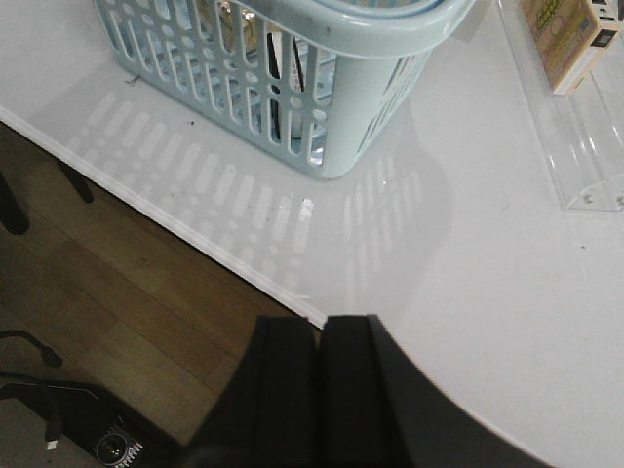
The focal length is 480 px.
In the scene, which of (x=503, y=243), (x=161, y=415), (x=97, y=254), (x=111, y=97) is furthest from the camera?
(x=97, y=254)

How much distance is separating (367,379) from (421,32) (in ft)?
0.696

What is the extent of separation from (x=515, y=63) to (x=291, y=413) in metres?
0.546

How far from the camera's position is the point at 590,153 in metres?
0.472

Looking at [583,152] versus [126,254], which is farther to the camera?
[126,254]

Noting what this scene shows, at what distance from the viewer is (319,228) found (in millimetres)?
398

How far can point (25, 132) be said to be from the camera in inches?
16.38

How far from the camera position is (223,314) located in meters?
1.136

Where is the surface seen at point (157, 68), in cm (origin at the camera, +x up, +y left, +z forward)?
(13.2, 13.0, 41.6)

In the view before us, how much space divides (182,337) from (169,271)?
0.171 meters

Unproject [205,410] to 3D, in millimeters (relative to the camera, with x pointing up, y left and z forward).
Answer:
(-400, 220, 1026)

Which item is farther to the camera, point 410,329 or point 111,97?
point 111,97

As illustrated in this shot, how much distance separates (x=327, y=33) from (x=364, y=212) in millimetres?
190

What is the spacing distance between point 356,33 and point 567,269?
0.283 metres

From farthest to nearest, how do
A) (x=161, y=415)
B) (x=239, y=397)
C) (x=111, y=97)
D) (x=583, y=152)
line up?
(x=161, y=415) → (x=583, y=152) → (x=111, y=97) → (x=239, y=397)

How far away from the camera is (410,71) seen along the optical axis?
1.271 ft

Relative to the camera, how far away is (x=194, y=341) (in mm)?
1097

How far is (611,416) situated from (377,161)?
26.6 centimetres

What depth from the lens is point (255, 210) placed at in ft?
1.313

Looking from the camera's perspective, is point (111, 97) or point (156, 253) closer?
point (111, 97)

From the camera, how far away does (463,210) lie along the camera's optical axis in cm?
42.3

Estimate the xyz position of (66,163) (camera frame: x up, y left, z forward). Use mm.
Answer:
(50, 202, 405)

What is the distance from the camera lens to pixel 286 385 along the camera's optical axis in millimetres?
85
